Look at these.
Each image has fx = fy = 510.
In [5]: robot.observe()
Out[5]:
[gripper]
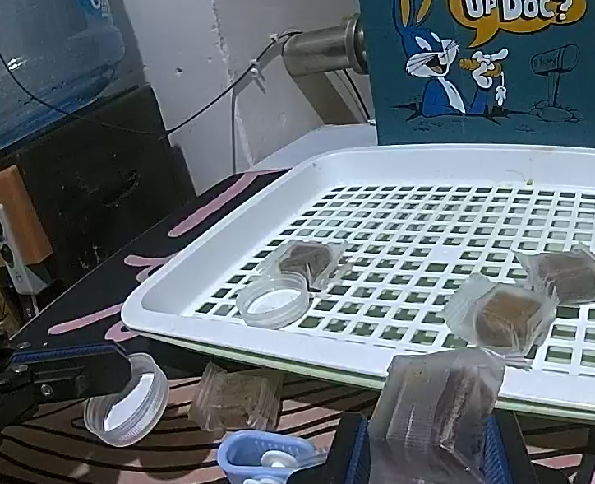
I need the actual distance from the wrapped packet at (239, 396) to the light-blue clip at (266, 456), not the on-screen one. They're about 1.6 inches apart.
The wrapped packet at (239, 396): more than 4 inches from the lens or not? Yes.
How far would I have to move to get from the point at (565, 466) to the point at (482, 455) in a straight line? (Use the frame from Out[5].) Best guess: 3.0 inches.
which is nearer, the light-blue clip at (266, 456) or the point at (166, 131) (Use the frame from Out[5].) The nearer one is the light-blue clip at (266, 456).
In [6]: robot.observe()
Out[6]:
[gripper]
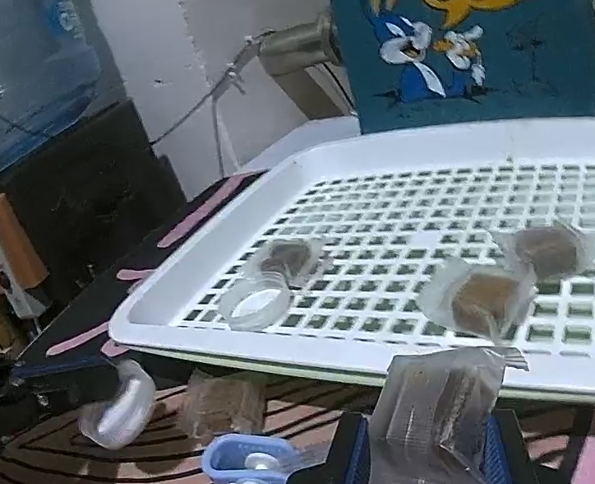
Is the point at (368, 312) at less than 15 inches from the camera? Yes.
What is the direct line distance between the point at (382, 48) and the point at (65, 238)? roughly 16.0 inches
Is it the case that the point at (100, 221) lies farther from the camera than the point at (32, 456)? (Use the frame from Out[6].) Yes.
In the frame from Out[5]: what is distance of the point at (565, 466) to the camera Approximately 6.1 inches.
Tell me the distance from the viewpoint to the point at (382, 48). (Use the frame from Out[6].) I'd say 20.2 inches.
